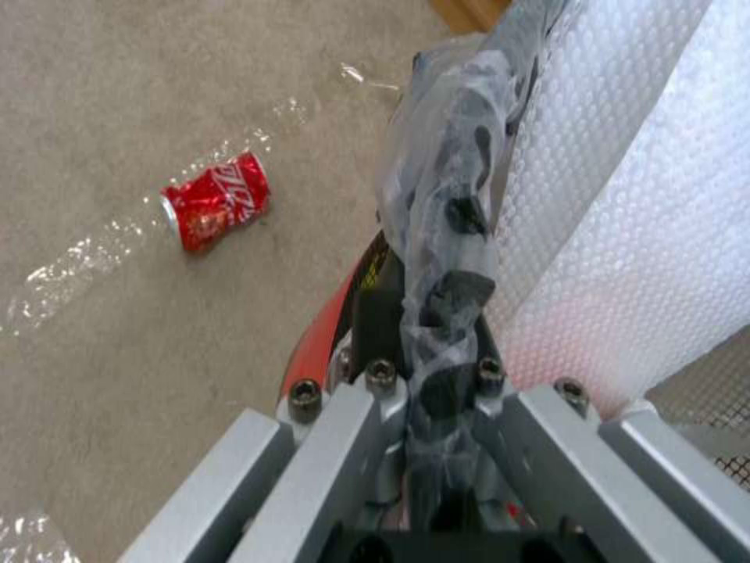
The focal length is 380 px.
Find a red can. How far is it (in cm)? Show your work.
Position in the image: (214, 202)
Edges: (172, 225), (267, 179)
Size in pixels = √((267 - 172)² + (225 - 179)²) = 106 px
Physical size ≈ 12.0 cm
Depth = focal length · physical size / size in pixels = 380 · 12.0 / 106 = 43.0 cm
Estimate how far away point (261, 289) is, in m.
0.492
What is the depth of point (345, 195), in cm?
58.2
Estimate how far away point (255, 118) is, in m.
0.567
